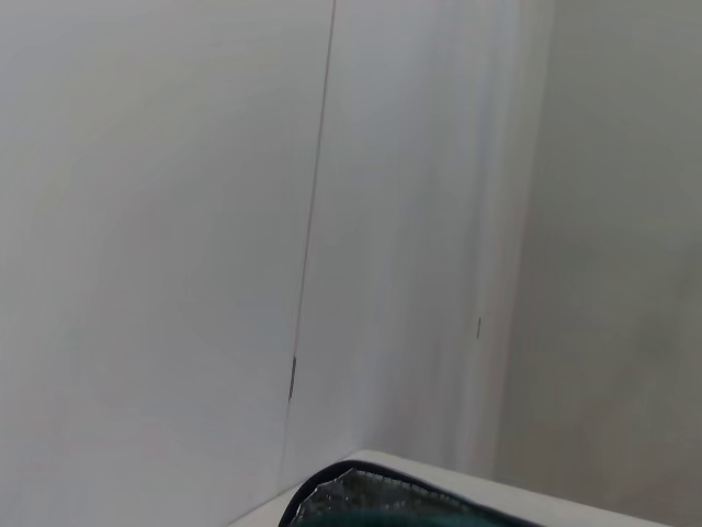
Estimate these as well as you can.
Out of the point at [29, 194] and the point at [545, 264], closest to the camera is the point at [29, 194].
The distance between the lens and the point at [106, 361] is 0.46 m.
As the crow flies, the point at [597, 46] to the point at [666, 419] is 0.91 m.
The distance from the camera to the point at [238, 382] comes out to 0.61 m.
